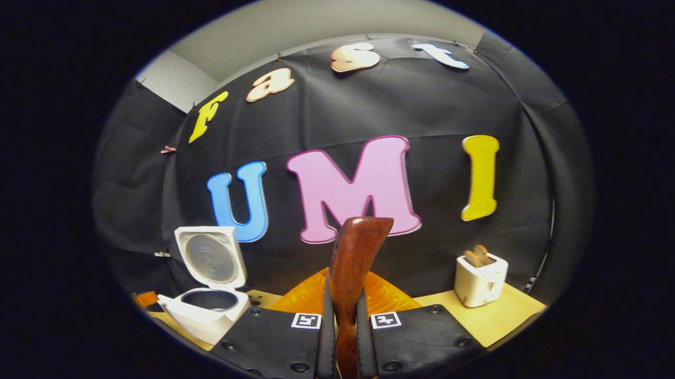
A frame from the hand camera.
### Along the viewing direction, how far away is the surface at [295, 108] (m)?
Around 0.523 metres.

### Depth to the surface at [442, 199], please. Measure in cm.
Around 42.7 centimetres.

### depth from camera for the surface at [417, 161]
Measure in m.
Around 0.436 metres.

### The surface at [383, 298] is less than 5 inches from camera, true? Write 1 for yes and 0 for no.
1

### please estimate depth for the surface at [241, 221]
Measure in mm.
Around 534 millimetres.

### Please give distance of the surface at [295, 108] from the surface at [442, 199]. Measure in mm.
Around 582 millimetres.

